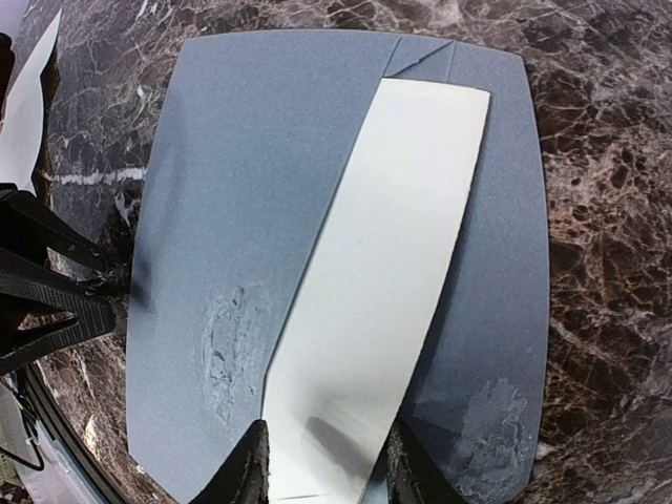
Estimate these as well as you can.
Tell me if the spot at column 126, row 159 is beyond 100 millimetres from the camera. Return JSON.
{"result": true}
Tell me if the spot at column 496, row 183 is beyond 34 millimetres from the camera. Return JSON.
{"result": true}
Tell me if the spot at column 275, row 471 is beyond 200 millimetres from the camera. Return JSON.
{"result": false}
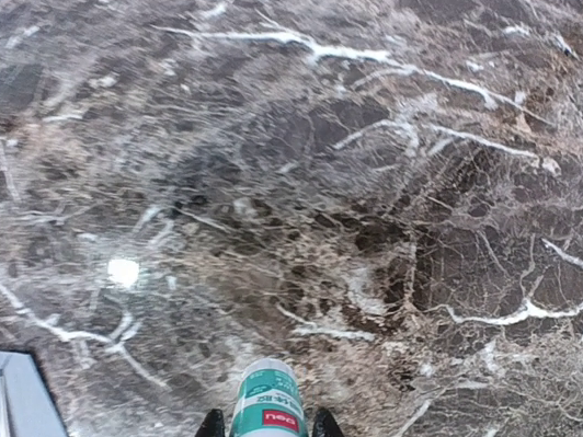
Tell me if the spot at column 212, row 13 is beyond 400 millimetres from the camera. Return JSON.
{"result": false}
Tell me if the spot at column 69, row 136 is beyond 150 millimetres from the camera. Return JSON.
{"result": true}
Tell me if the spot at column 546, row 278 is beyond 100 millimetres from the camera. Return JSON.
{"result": true}
